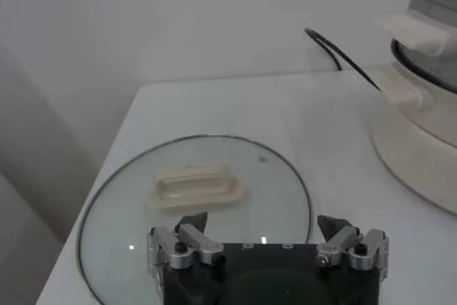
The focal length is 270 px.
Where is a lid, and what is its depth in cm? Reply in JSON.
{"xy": [268, 218], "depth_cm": 32.7}
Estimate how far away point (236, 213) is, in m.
0.334
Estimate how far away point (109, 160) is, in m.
0.413
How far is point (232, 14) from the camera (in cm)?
52.7
